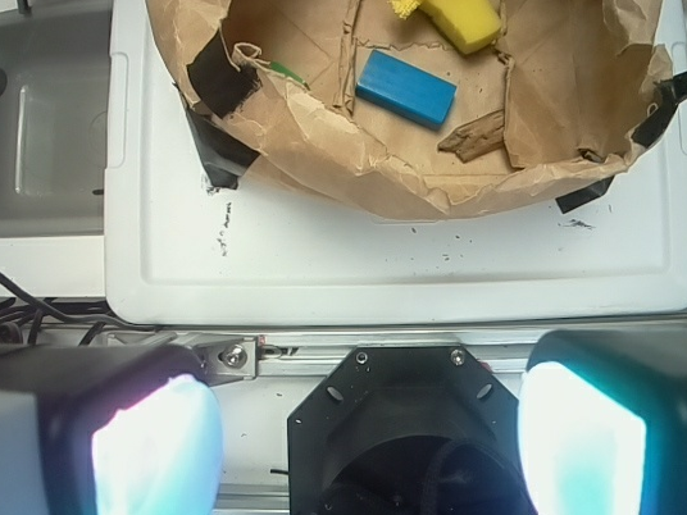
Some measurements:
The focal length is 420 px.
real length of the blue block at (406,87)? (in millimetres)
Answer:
61 mm
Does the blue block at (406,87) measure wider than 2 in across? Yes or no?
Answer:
no
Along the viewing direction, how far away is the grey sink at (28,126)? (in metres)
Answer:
0.388 m
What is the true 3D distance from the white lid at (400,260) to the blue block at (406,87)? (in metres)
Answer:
0.112 m
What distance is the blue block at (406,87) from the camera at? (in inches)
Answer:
10.6 in
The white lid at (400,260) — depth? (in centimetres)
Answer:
28.0 cm
